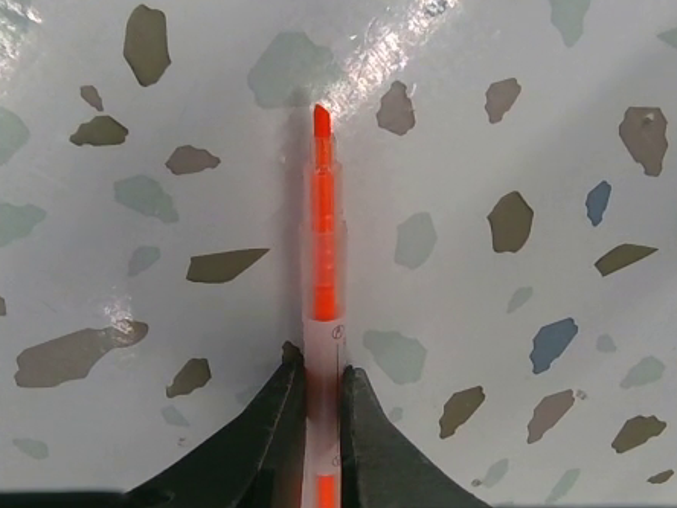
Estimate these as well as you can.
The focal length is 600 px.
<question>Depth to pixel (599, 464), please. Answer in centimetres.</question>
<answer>19</answer>
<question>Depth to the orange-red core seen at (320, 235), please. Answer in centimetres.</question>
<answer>13</answer>
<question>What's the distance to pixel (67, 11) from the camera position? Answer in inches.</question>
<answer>4</answer>
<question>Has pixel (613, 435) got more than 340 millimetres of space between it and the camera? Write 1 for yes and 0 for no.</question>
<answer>0</answer>
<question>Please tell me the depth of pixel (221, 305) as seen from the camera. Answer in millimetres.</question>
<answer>138</answer>
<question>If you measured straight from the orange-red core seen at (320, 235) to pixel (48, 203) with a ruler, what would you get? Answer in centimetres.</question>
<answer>6</answer>
